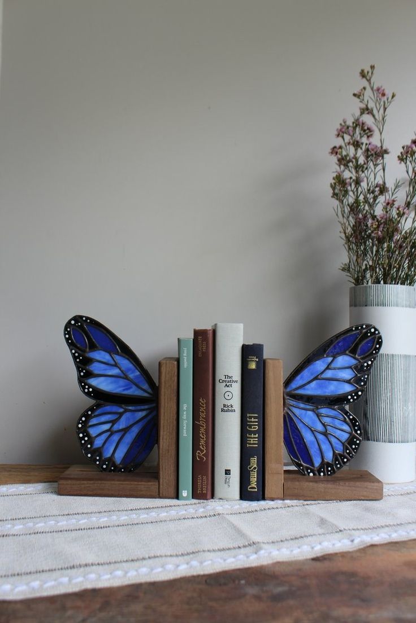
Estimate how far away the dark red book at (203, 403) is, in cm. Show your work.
Edges: (204, 329), (203, 500)
Physical size ≈ 30.3 cm
Size in pixels = √((204 - 203)² + (500 - 329)²) = 171 px
Focal length ≈ 480 px
Depth = focal length × physical size / size in pixels = 480 × 30.3 / 171 = 85.1 cm
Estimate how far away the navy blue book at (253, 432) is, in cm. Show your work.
Edges: (252, 343), (251, 501)
Physical size ≈ 27.9 cm
Size in pixels = √((252 - 251)² + (501 - 343)²) = 158 px
Depth = focal length × physical size / size in pixels = 480 × 27.9 / 158 = 84.8 cm
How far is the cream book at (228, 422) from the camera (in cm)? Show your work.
Edges: (229, 323), (227, 500)
Physical size ≈ 31.5 cm
Size in pixels = √((229 - 227)² + (500 - 323)²) = 177 px
Depth = focal length × physical size / size in pixels = 480 × 31.5 / 177 = 85.4 cm
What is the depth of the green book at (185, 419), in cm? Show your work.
Edges: (185, 338), (185, 501)
Physical size ≈ 28.9 cm
Size in pixels = 501 - 338 = 163 px
Depth = focal length × physical size / size in pixels = 480 × 28.9 / 163 = 85.1 cm
